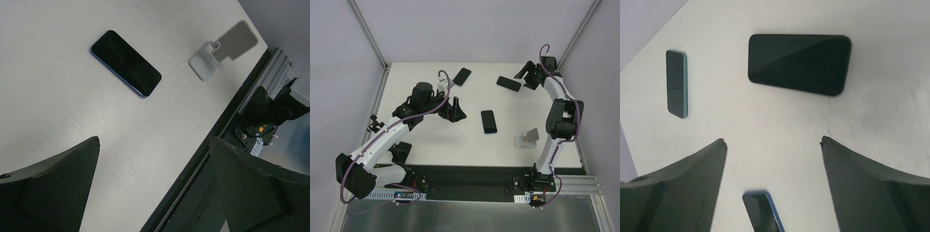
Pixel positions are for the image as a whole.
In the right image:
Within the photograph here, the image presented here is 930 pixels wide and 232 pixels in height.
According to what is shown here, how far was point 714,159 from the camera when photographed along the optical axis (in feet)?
0.395

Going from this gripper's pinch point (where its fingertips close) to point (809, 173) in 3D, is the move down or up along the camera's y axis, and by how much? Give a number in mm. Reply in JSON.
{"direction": "down", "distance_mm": 64}

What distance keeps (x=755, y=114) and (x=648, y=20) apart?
0.997 ft

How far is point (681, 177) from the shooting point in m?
0.078

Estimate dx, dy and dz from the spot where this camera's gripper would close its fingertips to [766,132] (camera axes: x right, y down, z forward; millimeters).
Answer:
(-14, 5, 162)

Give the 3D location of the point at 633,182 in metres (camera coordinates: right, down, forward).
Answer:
(-0.053, 0.024, 0.070)

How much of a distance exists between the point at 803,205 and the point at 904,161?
16.3cm

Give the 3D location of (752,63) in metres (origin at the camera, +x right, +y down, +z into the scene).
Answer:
(-0.035, -0.084, 0.288)

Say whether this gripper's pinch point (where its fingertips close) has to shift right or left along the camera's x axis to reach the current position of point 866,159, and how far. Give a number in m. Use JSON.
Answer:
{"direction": "right", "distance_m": 0.048}

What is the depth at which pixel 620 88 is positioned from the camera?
0.650 metres

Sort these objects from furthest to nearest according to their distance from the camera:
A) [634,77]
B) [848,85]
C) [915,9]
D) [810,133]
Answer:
[634,77]
[810,133]
[848,85]
[915,9]

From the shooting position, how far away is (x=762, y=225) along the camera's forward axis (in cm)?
35.8

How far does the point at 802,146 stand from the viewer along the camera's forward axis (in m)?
0.278

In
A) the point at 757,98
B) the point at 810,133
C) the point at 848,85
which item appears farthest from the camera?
the point at 757,98

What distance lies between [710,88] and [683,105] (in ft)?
0.315

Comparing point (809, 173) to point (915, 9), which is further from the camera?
point (809, 173)

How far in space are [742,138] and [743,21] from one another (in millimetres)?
196

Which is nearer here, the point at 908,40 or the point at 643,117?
the point at 908,40

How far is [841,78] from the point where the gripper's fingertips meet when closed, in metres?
0.124

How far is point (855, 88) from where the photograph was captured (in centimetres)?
21.9

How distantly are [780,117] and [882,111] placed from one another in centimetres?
13.7

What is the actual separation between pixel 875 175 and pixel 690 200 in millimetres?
80

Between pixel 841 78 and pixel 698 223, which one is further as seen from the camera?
pixel 841 78

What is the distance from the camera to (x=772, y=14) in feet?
0.853

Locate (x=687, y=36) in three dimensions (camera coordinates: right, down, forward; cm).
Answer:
(-17.5, -16.4, 37.5)

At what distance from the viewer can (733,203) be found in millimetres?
410

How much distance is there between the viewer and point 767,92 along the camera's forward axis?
0.963 feet
